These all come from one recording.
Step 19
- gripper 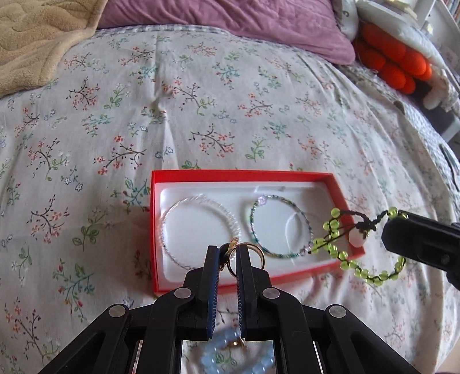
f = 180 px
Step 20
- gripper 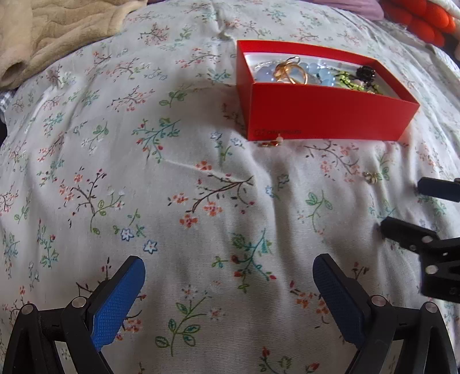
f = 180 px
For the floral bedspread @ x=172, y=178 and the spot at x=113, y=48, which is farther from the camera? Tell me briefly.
The spot at x=113, y=48 is more distant.
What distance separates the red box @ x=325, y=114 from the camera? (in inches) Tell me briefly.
Estimated at 6.0 inches.
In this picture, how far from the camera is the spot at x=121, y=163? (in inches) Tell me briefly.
Somewhere near 6.4 inches.
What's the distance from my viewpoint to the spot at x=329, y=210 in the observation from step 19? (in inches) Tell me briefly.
I'd estimate 7.8 inches.
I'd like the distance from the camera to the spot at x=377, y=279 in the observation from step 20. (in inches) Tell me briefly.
Estimated at 4.5 inches.
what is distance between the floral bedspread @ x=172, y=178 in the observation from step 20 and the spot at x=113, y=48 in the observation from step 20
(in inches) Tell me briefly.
About 13.1 inches apart.
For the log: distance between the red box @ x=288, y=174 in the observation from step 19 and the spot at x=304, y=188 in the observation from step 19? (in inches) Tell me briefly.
Estimated: 1.1 inches.
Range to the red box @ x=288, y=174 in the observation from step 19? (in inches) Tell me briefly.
About 7.6 inches from the camera.
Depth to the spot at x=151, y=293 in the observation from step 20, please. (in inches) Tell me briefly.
Maybe 4.6 inches.
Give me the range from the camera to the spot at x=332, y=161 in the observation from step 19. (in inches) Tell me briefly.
Its depth is about 11.5 inches.
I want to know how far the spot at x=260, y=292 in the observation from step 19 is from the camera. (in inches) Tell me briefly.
Looks like 3.1 inches.
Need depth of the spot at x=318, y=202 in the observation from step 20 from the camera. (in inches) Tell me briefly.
It's roughly 5.9 inches from the lens.
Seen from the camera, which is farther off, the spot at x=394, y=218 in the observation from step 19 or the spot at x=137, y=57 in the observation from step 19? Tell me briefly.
The spot at x=137, y=57 in the observation from step 19 is farther.
